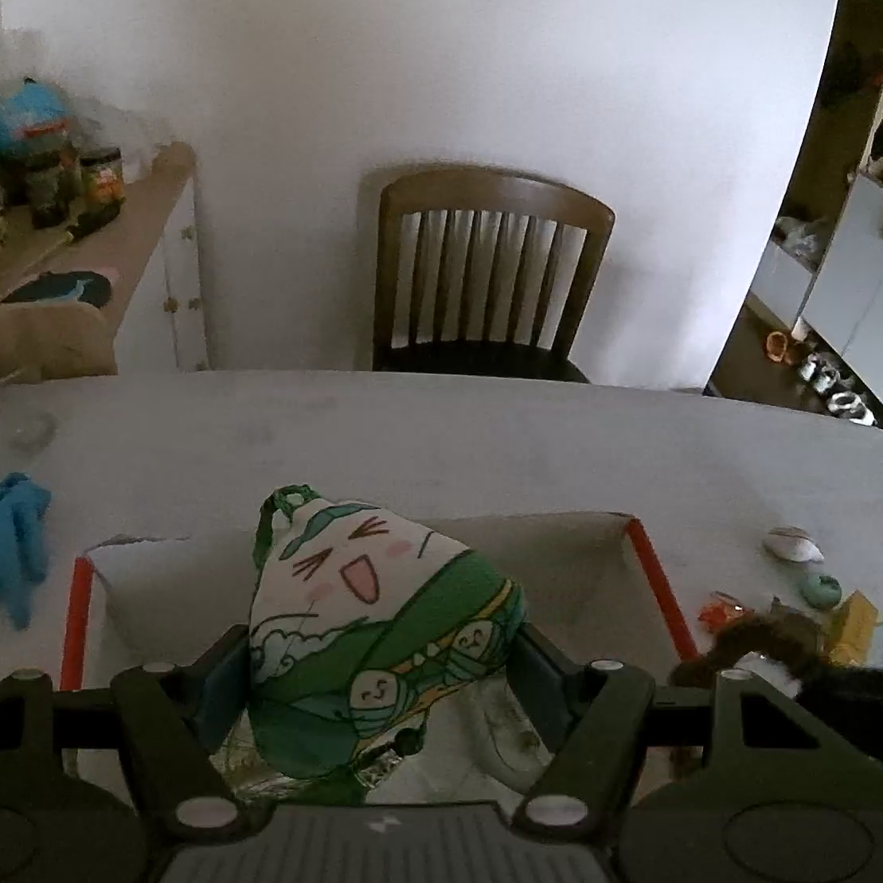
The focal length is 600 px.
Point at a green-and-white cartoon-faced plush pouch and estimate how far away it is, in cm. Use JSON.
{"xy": [381, 625], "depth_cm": 13.0}
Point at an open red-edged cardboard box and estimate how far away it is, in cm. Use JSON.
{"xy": [660, 585], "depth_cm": 26.3}
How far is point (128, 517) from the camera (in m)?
0.39
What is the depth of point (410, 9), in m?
0.74
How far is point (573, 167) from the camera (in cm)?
97.8
